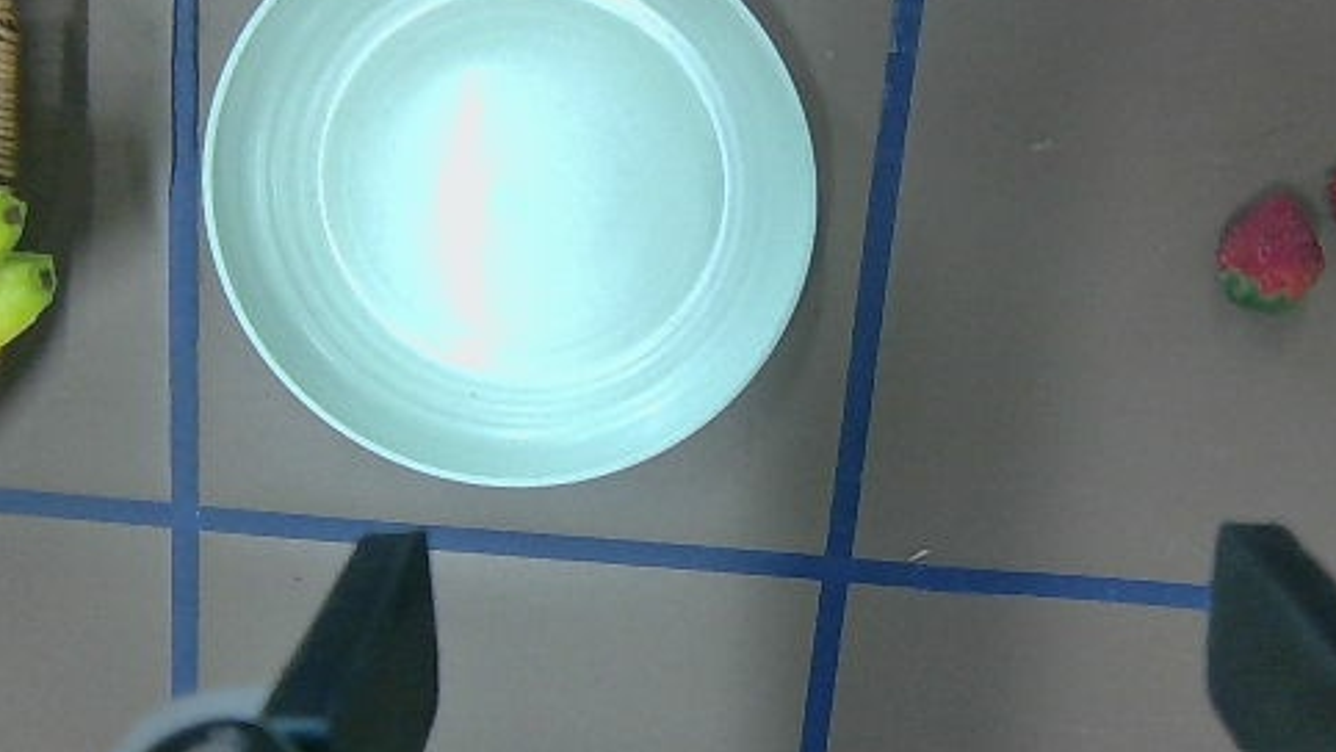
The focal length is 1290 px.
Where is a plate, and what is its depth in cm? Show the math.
Pixel: (513, 164)
Edges: (203, 188), (814, 188)
Span in the image = 814 - 203 = 611 px
Actual span ≈ 19.7 cm
Depth = focal length * actual span / span in the image = 1290 * 19.7 / 611 = 41.6 cm
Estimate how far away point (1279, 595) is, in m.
0.126
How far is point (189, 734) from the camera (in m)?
0.101
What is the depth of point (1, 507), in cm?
46.8
